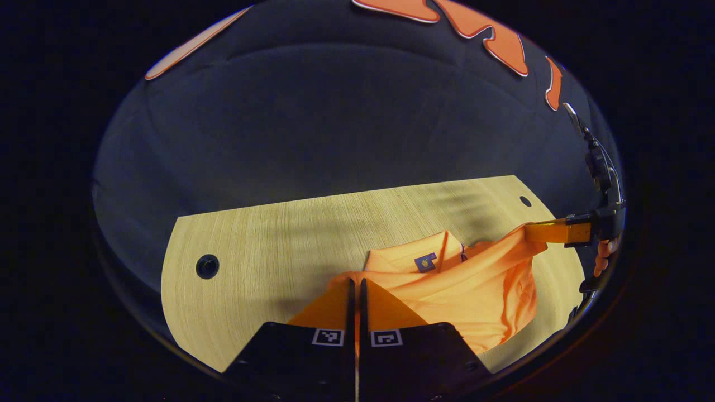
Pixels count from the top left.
Operator: 90 centimetres: is the spot at 472,199 farther than that from the camera?
(a) Yes
(b) No
Robot: (b)
Operator: 52 centimetres: is the spot at 344,213 farther than that from the camera?
(a) Yes
(b) No
Robot: (b)
Operator: 7.1 centimetres: is the spot at 264,81 farther than that from the camera?
(a) Yes
(b) No
Robot: (a)
Operator: 8 centimetres: is the spot at 225,286 farther than that from the camera?
(a) Yes
(b) No
Robot: (a)
